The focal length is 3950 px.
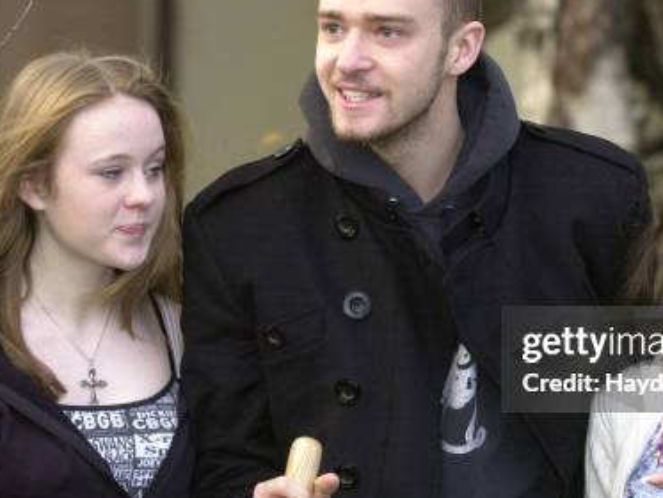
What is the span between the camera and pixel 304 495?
606 cm

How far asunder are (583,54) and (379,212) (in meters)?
3.22

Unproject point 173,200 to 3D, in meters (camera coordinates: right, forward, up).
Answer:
(-0.27, 6.74, 0.08)

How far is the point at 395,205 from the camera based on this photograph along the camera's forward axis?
661 cm

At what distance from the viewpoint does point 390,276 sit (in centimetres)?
661

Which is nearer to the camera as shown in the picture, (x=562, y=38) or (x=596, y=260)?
(x=596, y=260)

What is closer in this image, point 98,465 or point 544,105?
point 98,465

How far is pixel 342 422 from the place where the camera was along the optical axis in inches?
256

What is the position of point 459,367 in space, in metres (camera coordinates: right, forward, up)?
(0.21, 6.60, -0.20)

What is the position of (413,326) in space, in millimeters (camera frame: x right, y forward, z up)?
(136, 6587, -129)

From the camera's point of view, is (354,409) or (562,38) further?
(562,38)

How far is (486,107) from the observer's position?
6.83 metres

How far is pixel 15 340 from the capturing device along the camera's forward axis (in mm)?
6306

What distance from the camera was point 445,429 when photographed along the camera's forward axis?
6.57 meters

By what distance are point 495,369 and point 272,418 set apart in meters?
0.38

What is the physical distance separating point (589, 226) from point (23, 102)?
3.23 ft

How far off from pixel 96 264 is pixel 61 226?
9cm

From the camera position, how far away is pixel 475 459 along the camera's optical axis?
6544 millimetres

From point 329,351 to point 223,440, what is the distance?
0.23 metres

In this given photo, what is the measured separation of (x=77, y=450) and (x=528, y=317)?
2.88ft

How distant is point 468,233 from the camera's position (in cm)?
667
